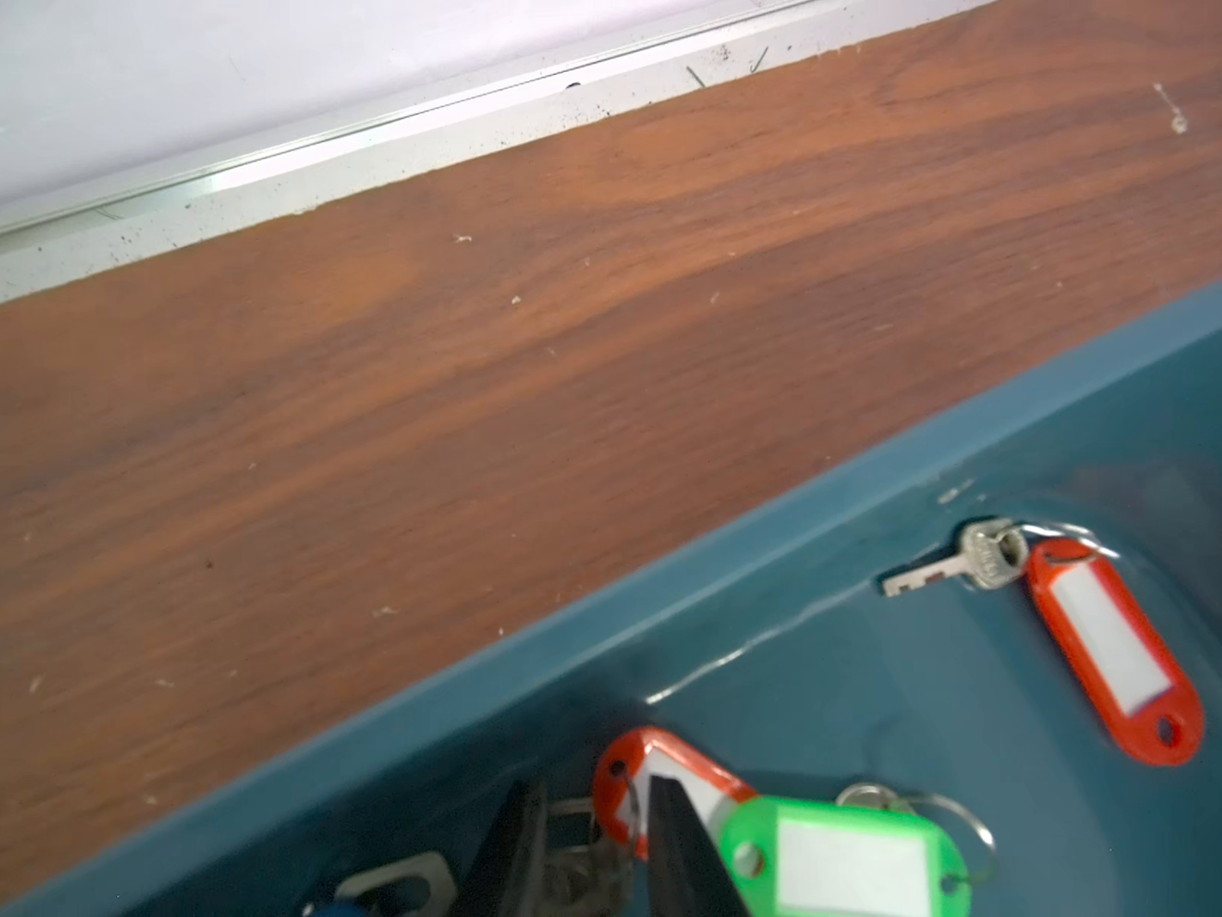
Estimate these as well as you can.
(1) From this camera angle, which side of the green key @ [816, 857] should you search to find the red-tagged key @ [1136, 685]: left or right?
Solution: right
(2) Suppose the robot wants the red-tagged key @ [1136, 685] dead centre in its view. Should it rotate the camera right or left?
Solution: right
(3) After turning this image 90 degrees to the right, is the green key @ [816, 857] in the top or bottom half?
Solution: bottom
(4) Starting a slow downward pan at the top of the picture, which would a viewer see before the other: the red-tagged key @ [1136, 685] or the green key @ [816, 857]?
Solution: the red-tagged key
